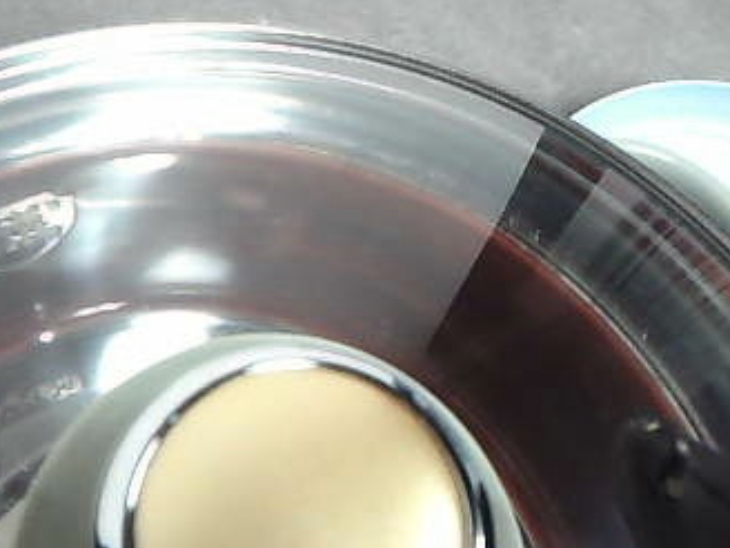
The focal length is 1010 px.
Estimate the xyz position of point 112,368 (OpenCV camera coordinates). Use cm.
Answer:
(-5.8, 2.2, 23.0)

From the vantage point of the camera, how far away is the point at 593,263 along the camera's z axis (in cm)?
22.2

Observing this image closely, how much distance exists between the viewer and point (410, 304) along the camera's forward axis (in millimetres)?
234

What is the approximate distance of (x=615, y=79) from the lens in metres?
0.43

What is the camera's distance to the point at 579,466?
218mm

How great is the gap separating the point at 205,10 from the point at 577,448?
0.824ft

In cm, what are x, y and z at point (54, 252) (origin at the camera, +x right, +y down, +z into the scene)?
(-6.9, -0.5, 22.1)

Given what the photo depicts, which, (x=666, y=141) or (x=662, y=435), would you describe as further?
(x=666, y=141)

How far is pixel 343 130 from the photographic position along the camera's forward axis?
8.89 inches

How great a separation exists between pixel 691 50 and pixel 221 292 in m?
0.29

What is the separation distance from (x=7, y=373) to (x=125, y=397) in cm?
10.9

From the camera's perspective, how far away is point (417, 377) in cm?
23.6

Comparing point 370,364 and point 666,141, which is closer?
point 370,364

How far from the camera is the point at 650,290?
0.715 feet

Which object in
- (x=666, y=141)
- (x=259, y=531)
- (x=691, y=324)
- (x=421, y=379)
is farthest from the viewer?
(x=666, y=141)

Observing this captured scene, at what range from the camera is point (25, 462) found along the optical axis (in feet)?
0.72

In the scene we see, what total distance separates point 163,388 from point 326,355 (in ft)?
0.07

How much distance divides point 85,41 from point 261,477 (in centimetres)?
12.4

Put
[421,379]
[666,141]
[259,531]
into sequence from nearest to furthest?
[259,531], [421,379], [666,141]

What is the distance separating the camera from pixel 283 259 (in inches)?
9.23

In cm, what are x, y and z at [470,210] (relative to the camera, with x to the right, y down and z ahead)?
(2.4, -1.4, 22.8)

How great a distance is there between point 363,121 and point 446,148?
0.064ft

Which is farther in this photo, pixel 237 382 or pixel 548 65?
pixel 548 65
